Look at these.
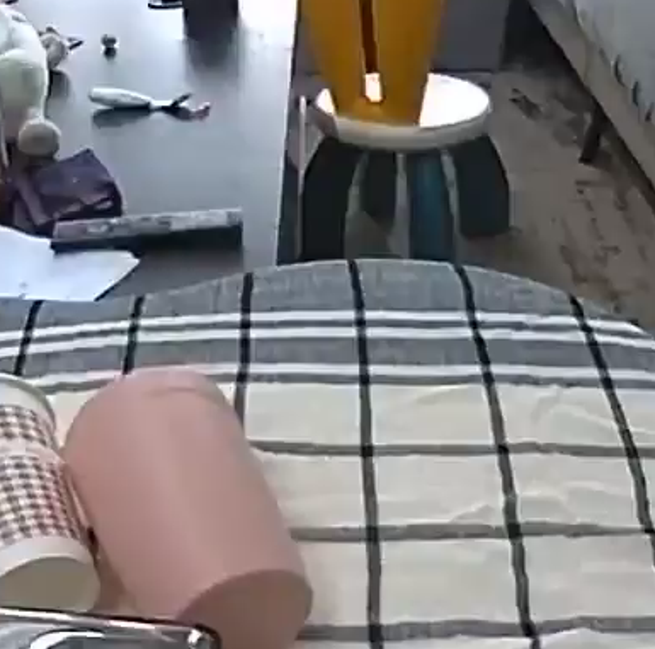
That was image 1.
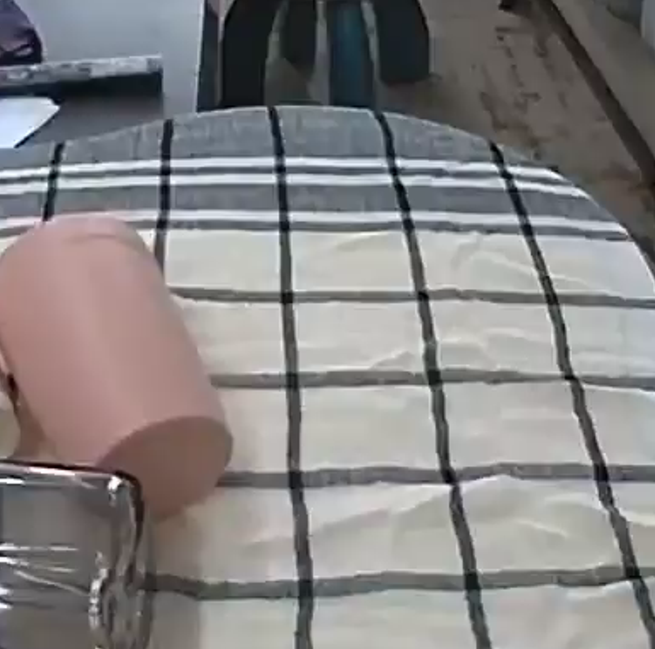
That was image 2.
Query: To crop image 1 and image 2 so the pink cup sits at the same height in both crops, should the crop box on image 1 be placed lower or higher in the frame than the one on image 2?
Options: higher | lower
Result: lower
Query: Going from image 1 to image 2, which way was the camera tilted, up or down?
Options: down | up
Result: down
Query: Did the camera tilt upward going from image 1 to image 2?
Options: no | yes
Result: no
